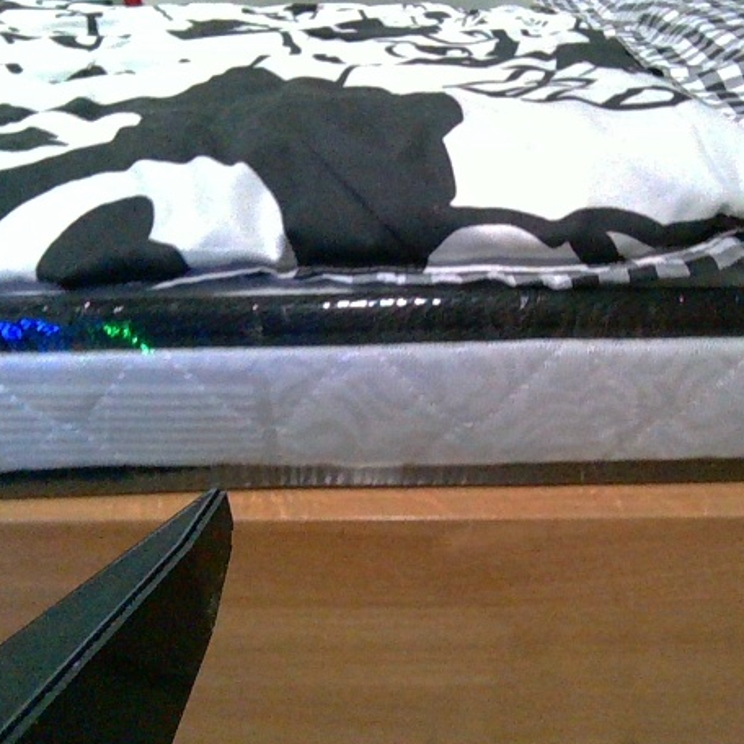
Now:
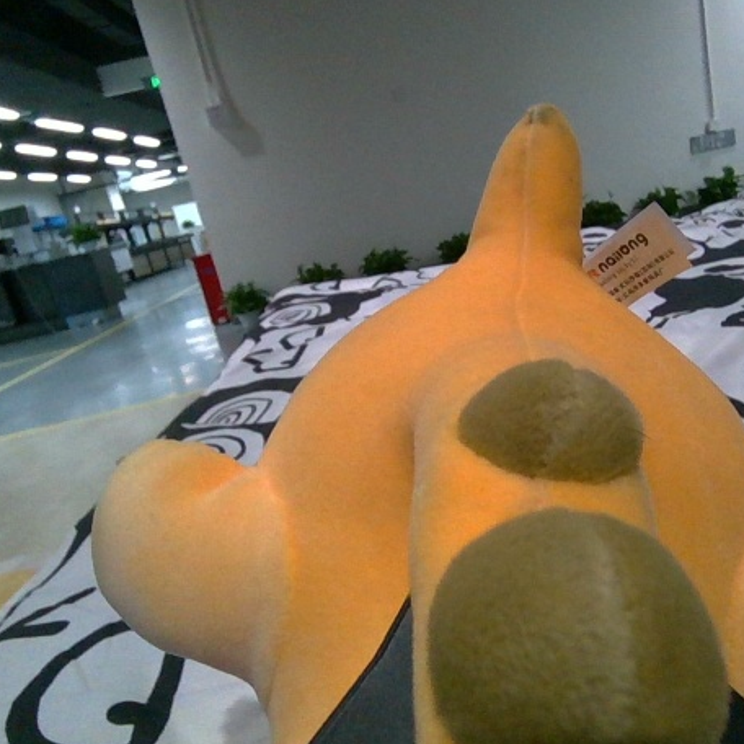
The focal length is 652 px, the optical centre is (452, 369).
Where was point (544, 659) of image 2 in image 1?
moved
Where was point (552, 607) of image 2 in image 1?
moved
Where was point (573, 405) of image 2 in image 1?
moved
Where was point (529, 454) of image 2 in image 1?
moved
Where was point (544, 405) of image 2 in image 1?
moved
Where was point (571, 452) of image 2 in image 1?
moved
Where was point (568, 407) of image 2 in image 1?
moved
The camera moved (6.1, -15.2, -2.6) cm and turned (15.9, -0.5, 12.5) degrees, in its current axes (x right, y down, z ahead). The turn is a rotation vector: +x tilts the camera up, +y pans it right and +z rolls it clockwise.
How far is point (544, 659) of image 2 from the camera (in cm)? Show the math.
In image 1: it moved, so can't triangulate
Estimated depth ≈ 6.0 cm
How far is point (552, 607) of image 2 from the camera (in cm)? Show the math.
In image 1: it moved, so can't triangulate
Estimated depth ≈ 6.2 cm
